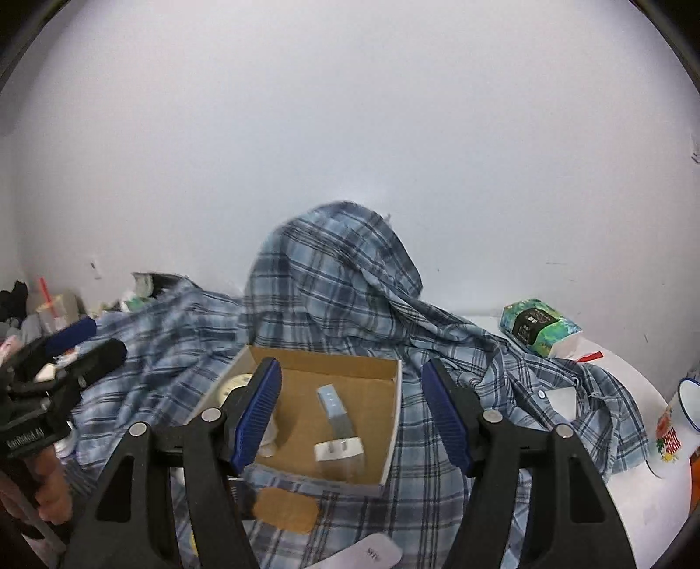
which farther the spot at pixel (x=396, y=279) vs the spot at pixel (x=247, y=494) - the spot at pixel (x=396, y=279)
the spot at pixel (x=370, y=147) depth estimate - 42 cm
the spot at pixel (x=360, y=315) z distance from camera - 38 cm
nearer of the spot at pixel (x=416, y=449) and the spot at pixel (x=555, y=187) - the spot at pixel (x=416, y=449)
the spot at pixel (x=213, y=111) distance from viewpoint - 41 cm
